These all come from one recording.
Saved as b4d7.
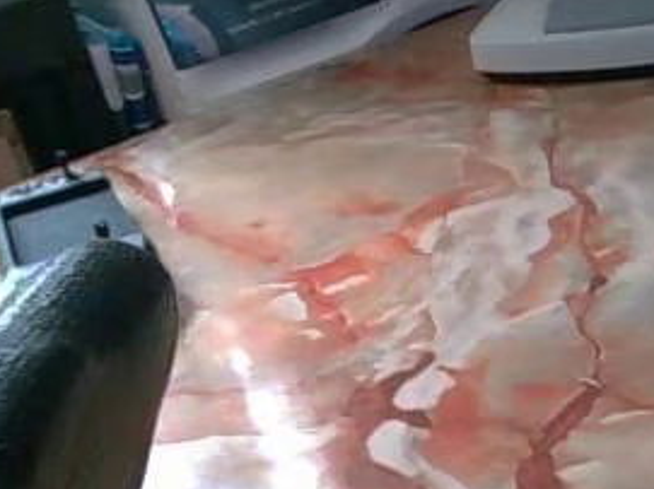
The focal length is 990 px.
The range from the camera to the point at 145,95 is 1055 mm.
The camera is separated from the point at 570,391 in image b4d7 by 393 mm.
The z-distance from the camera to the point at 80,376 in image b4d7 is 82 mm.
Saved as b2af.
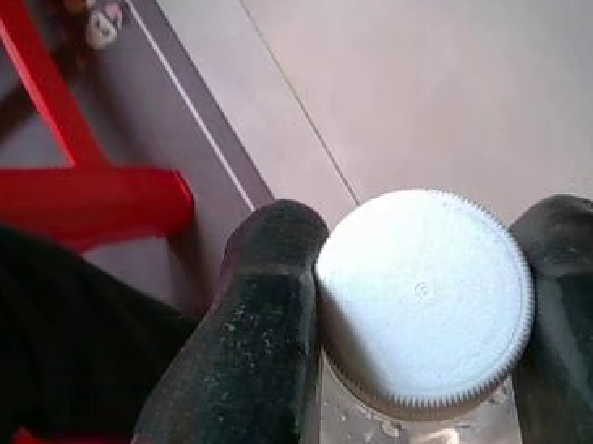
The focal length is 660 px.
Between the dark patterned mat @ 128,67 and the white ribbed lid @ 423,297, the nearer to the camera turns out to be the white ribbed lid.
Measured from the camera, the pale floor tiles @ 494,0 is 599 mm away.
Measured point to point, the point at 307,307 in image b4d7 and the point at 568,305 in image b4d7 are 139 mm apart.
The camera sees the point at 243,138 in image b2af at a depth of 736 mm.
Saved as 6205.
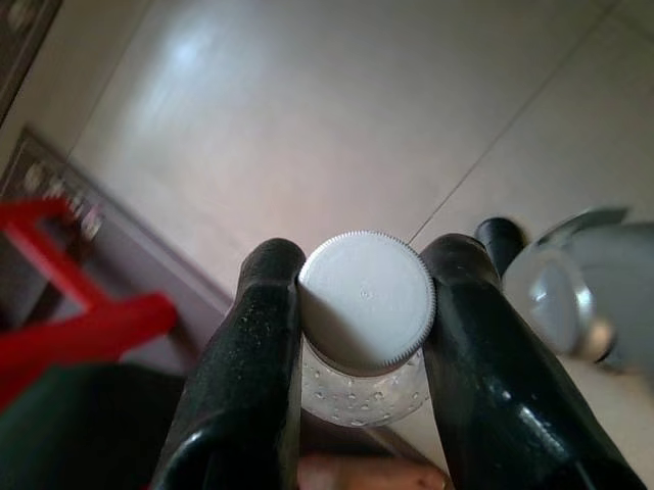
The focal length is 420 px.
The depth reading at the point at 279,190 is 675 mm.
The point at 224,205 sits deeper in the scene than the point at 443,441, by 628 mm.
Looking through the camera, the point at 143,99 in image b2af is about 792 mm away.
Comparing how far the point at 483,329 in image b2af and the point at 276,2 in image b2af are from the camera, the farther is the point at 276,2 in image b2af.
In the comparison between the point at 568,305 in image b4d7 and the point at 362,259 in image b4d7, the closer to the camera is the point at 568,305 in image b4d7.
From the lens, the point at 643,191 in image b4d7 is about 526 mm away.
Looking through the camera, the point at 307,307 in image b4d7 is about 514 mm away.
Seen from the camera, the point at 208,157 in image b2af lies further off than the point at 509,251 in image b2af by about 690 mm.
